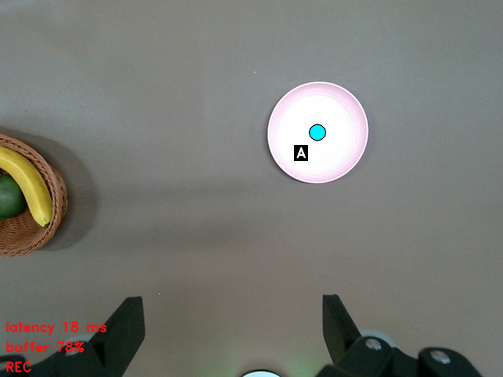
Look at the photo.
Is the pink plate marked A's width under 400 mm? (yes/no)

yes

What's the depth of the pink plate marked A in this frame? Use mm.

roughly 611 mm

